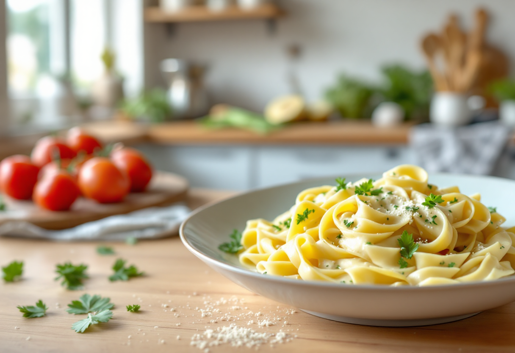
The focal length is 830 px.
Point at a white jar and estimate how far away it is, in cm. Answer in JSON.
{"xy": [449, 109], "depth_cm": 200.1}
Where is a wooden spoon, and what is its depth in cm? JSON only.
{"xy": [430, 57], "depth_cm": 215.3}
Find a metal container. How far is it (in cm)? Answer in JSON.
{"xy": [185, 88], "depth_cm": 229.8}
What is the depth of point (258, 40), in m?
2.430
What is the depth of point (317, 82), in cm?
239.5
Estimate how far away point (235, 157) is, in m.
2.035
